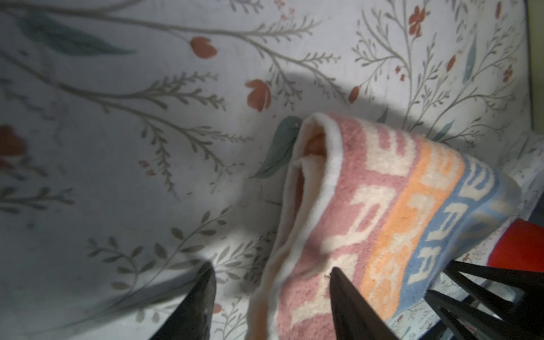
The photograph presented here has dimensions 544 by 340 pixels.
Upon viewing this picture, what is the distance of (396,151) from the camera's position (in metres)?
0.090

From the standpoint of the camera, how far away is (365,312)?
0.067 meters

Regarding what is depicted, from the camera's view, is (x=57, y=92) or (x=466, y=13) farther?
(x=466, y=13)

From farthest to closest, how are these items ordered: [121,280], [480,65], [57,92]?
[480,65]
[121,280]
[57,92]

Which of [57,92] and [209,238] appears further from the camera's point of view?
[209,238]

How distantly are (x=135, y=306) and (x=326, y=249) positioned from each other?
3.49 inches

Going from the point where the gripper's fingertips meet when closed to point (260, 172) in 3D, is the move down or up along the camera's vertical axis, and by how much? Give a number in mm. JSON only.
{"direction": "up", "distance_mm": 50}

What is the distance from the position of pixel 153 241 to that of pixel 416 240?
0.165 metres

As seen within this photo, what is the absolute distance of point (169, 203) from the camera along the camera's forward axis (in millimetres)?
76

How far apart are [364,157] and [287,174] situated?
35mm

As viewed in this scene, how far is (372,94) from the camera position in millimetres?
104

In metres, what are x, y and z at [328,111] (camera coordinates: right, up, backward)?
(0.028, 0.027, -0.095)

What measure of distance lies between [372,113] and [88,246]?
0.141 m

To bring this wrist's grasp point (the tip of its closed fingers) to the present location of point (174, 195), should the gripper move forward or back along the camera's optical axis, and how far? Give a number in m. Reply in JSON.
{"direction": "back", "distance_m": 0.019}

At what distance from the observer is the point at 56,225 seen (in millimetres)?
62

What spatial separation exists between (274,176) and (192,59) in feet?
0.181

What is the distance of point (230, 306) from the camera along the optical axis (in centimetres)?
10.8

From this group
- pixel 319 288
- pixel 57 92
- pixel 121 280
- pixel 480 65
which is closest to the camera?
pixel 57 92

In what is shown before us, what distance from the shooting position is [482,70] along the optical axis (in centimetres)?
14.3

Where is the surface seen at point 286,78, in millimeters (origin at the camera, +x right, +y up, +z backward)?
(6, 36, -80)

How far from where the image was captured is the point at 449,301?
182 mm

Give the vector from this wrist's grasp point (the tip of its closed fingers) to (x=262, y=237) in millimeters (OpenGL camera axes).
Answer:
(-4, 17, -8)

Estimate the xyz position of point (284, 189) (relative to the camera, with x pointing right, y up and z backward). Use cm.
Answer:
(0.6, -0.9, -9.5)

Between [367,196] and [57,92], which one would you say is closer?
[57,92]

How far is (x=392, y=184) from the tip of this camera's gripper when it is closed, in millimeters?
75

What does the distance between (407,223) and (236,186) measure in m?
0.110

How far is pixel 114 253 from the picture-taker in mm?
73
